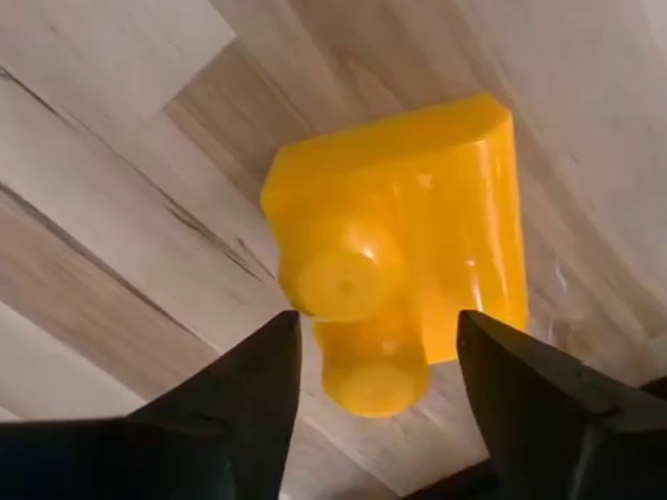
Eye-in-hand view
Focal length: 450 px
Along the camera's viewing axis, the point at [184, 143] is 139 mm out.
Comparing how far the point at [338, 84] and the point at [266, 220] are from the camera, the farther is the point at [266, 220].
Relative to the camera, the point at [392, 68] sits at a depth of 128 mm.
The point at [374, 454] sits 221 mm from the camera.
The direct distance between the point at [338, 84] and the point at [392, 68] works out to 16 mm.
The point at [410, 43] appears at a camera distance of 124 mm.
